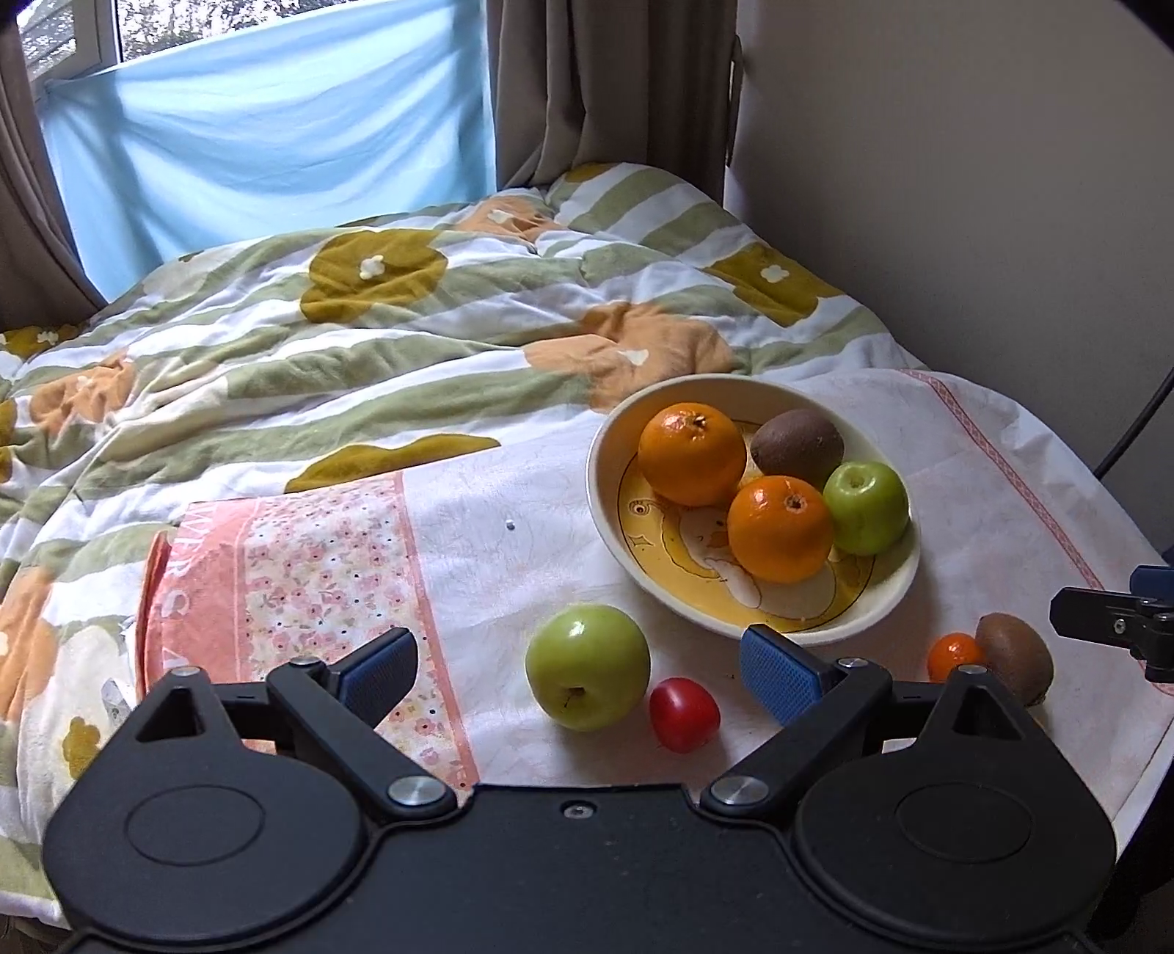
If this shot were printed on clear film and looked at from the front, would the large green apple near (x=588, y=664) appear on the left or right of the kiwi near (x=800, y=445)? left
Is it wrong to say that the large green apple near (x=588, y=664) sits right of the kiwi from the camera's point of view? yes
